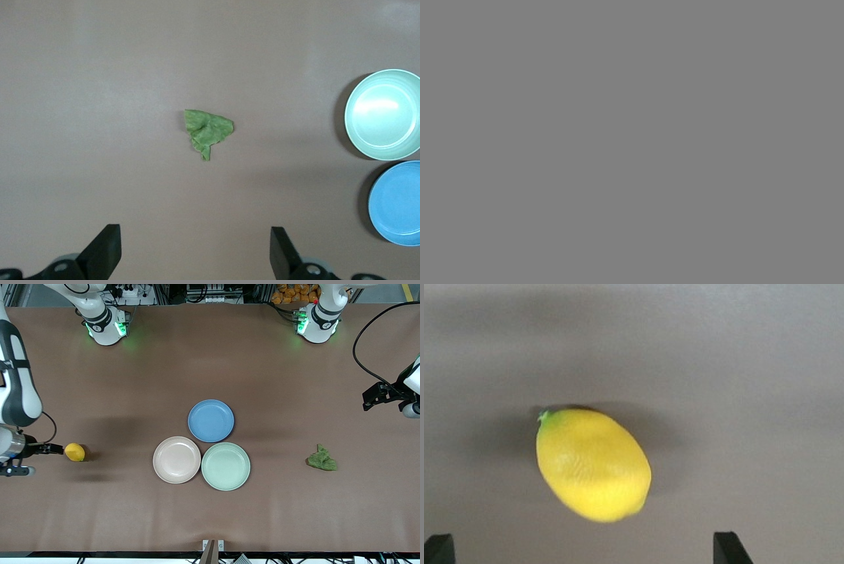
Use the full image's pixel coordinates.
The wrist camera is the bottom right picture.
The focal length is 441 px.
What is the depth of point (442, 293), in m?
0.285
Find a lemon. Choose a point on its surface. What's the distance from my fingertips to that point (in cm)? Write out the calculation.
Where the fingertips would meet: pixel (585, 538), depth ≈ 16.4 cm
Lemon: pixel (592, 465), depth ≈ 26.7 cm
Forward = object depth - fingertip depth = 26.7 - 16.4 = 10.3 cm
Right of the fingertips ≈ -0.2 cm
Down from the fingertips ≈ -0.7 cm
Straight-line distance = √(forward² + right² + down²) = √(10.3² + (-0.2)² + (-0.7)²) = 10.3 cm
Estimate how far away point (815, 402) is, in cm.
29.4
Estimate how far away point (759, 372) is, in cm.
29.3
